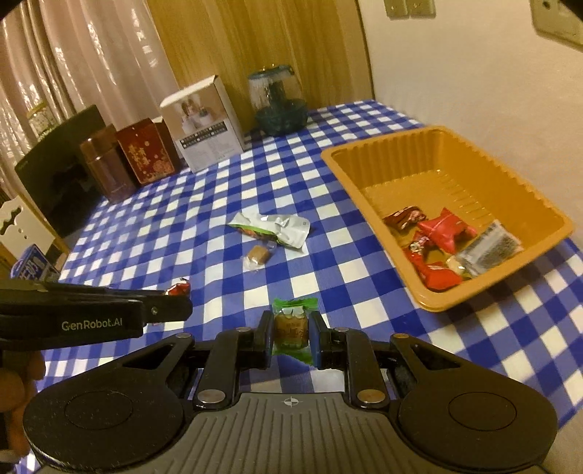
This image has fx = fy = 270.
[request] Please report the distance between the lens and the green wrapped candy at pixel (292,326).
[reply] 137 millimeters.
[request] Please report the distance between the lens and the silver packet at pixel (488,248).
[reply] 224 millimeters.
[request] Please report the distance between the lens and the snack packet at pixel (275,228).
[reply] 338 millimeters.
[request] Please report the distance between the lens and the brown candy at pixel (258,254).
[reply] 326 millimeters.
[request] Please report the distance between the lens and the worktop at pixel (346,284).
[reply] 274 millimeters.
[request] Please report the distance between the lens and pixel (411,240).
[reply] 289 millimeters.
